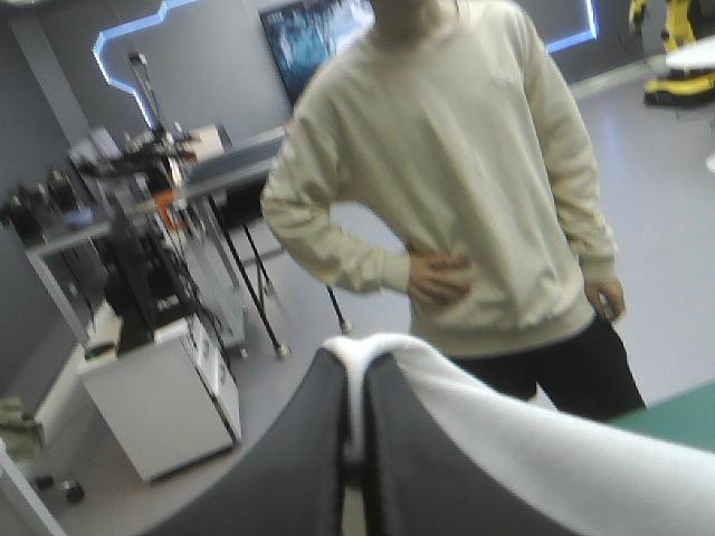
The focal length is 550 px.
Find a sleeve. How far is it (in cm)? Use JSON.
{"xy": [302, 190], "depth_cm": 91.8}
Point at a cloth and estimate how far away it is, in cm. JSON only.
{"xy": [453, 134], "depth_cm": 85.5}
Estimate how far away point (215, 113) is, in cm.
424.1
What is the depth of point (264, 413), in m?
2.468
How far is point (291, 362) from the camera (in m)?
2.785
